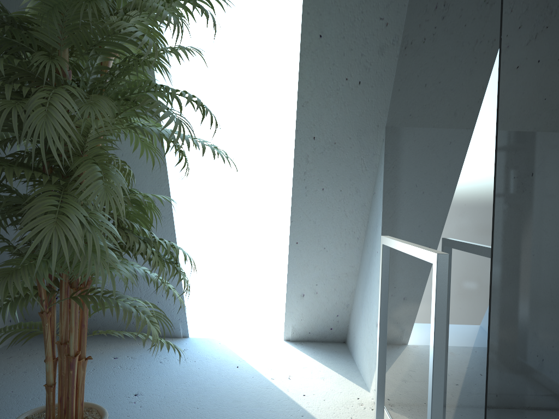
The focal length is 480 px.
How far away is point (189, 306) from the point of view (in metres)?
3.36

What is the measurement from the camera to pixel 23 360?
2.83m

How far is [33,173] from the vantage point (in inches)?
54.7

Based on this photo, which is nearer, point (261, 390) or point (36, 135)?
point (36, 135)

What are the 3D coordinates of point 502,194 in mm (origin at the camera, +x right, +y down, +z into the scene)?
(1100, -74, 2389)

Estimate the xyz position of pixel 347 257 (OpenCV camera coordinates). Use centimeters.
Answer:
(41, 29, 292)

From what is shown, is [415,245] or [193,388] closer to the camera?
[415,245]

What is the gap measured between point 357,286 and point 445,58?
175 centimetres

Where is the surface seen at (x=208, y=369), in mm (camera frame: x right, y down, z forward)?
(-406, 919, 2777)

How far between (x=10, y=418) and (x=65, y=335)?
35.7 inches

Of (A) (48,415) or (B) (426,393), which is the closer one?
(A) (48,415)

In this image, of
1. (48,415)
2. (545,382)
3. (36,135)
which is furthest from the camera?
(545,382)

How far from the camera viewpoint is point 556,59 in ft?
7.10

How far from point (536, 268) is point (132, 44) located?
211cm

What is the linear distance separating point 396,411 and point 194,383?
110cm

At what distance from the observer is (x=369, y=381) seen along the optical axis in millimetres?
2550

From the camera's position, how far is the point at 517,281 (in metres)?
2.39

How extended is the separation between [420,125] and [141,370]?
79.1 inches

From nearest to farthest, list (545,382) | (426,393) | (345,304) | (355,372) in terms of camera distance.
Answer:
(426,393) → (545,382) → (355,372) → (345,304)

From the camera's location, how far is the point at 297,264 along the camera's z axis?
2.96 meters

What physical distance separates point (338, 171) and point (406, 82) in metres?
0.67

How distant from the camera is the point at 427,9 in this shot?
1743 millimetres

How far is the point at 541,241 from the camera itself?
7.85ft
